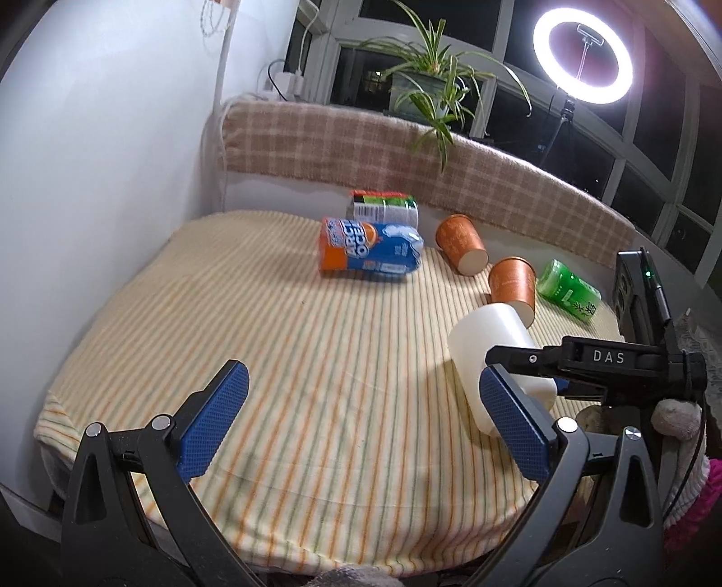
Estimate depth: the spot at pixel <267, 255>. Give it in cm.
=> 34.1 cm or so.
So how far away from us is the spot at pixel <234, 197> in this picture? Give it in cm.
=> Somewhere near 47.1 cm.
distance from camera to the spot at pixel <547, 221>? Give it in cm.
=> 44.8 cm.
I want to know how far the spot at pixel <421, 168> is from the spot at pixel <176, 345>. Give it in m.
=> roughly 0.425 m
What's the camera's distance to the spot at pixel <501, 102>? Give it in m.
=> It's 0.912 m away.
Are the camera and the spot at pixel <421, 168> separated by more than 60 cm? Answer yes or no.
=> No.
